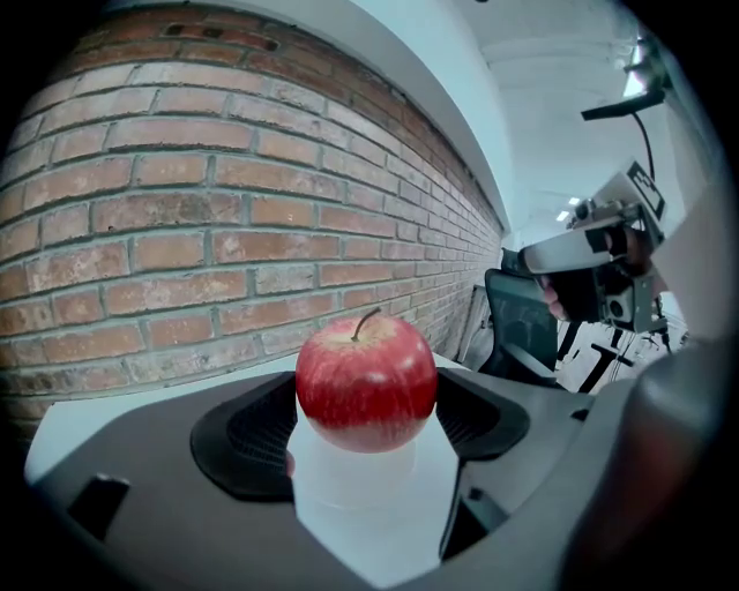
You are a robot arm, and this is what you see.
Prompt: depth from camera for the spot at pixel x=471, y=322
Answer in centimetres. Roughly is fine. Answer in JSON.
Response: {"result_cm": 138}

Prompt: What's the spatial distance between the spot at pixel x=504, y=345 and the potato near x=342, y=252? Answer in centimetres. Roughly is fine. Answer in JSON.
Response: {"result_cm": null}

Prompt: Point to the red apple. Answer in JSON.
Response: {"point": [366, 387]}

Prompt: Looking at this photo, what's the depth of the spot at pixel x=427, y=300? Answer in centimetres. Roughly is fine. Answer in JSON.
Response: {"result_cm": 71}

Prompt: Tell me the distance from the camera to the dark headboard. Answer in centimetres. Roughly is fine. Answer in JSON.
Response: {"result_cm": null}

